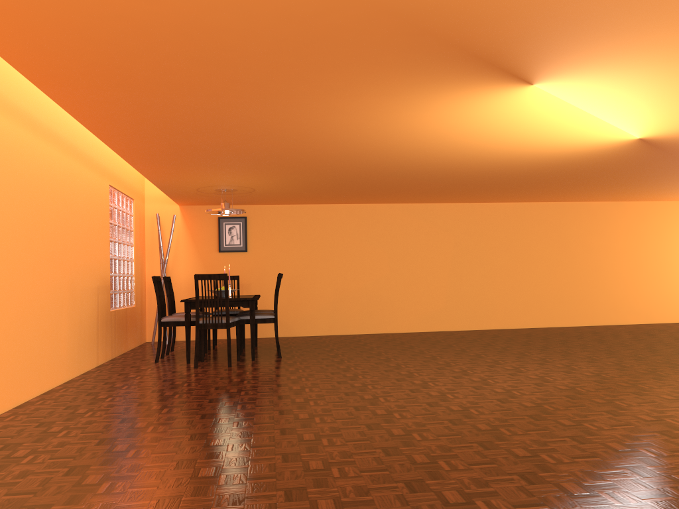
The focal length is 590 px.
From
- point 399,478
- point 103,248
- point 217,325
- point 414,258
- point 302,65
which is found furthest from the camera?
point 414,258

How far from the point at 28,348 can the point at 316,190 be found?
11.5ft

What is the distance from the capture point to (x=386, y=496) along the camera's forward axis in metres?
1.95

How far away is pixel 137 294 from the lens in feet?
22.7

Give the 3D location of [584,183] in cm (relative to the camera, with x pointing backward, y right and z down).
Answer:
(-651, 271, -78)

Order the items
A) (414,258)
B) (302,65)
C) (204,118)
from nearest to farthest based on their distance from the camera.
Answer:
(302,65) < (204,118) < (414,258)

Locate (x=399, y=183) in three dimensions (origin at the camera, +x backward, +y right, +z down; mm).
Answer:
(-6150, 628, -746)

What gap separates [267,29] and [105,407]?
2.42 m

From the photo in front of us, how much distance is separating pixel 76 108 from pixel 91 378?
88.8 inches

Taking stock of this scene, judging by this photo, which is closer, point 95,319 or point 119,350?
point 95,319

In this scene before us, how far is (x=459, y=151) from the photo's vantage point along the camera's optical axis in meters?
4.65

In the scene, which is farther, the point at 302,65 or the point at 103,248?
the point at 103,248

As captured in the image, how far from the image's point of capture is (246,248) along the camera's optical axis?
7546mm

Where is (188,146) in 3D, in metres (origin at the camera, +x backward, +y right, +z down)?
(-4.25, -1.09, -0.78)

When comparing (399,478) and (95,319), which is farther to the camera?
(95,319)

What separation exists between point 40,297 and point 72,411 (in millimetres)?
981

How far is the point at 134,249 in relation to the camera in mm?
6837

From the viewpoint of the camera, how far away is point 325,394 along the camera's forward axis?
371 cm

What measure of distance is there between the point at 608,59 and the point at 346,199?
475 centimetres

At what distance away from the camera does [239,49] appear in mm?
2502

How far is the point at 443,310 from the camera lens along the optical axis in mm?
7844

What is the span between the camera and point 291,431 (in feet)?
9.26

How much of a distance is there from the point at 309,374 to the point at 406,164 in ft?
6.54
